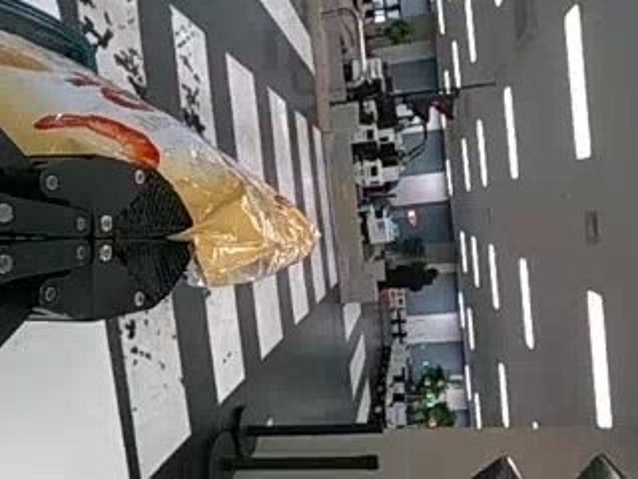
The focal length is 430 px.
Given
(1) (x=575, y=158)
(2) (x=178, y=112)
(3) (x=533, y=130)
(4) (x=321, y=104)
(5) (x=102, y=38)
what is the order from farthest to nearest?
(4) (x=321, y=104), (3) (x=533, y=130), (1) (x=575, y=158), (2) (x=178, y=112), (5) (x=102, y=38)

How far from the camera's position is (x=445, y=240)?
46.318 feet

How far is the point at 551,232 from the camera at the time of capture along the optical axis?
185.63 inches

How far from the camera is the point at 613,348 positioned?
11.315ft

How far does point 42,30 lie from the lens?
1.152 feet

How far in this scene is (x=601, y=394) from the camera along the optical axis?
3648 mm

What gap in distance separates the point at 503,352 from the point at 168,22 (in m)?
7.689

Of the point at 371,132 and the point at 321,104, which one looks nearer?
the point at 321,104

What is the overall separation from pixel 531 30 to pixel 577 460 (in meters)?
4.463

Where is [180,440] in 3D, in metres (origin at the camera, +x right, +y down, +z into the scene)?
(-0.665, 0.965, 2.085)

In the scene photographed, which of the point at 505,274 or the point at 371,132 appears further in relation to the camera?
the point at 371,132

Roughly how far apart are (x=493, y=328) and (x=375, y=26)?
9668mm

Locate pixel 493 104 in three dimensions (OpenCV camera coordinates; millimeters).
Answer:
(2848, -2201, 6968)

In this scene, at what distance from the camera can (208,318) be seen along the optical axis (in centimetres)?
247.9

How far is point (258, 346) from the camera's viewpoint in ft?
10.443

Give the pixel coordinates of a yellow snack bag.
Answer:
[238,226]

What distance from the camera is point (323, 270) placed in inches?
221.88

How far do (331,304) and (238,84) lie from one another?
3518 mm
